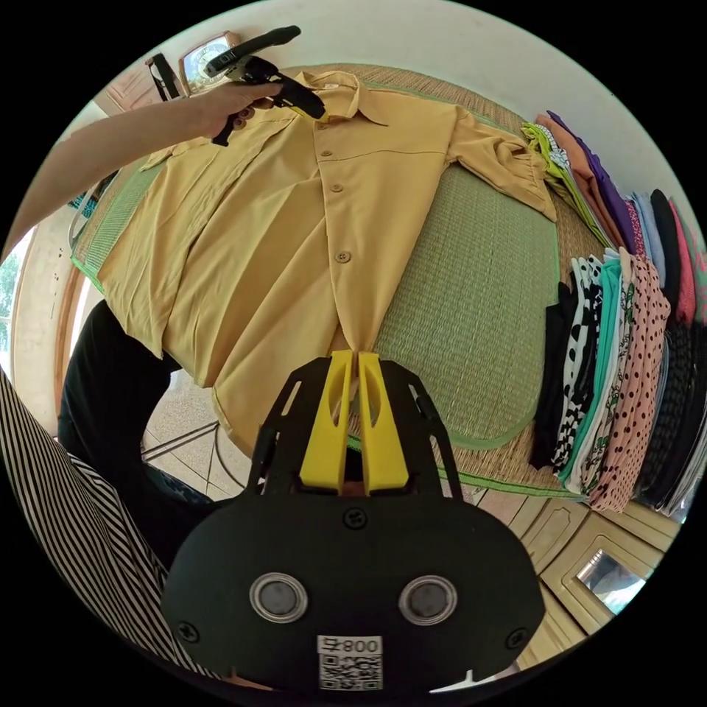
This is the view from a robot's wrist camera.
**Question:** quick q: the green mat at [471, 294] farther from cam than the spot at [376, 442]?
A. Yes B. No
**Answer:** A.

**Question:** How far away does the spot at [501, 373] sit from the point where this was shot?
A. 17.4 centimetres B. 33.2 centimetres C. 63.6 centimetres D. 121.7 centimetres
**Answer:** A.

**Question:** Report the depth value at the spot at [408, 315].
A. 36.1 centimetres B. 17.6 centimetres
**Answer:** B.

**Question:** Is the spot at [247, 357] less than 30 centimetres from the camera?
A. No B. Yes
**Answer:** B.

